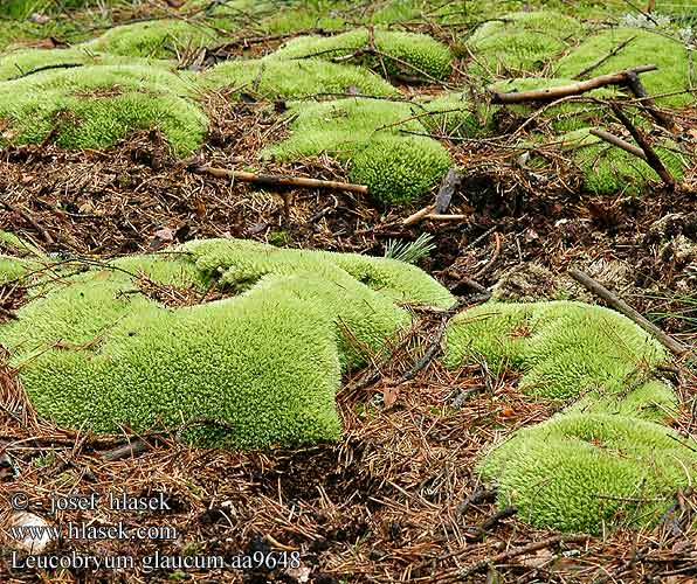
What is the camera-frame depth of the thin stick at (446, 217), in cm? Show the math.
Edge pixels: (425, 216), (467, 217)
Real span parallel to the image plane ≈ 21.4 cm
Span in the image = sqrt((467 - 425)^2 + (217 - 216)^2) = 42 px
Focal length ≈ 1010 px
Depth = focal length * real span / span in the image = 1010 * 21.4 / 42 = 514.6 cm
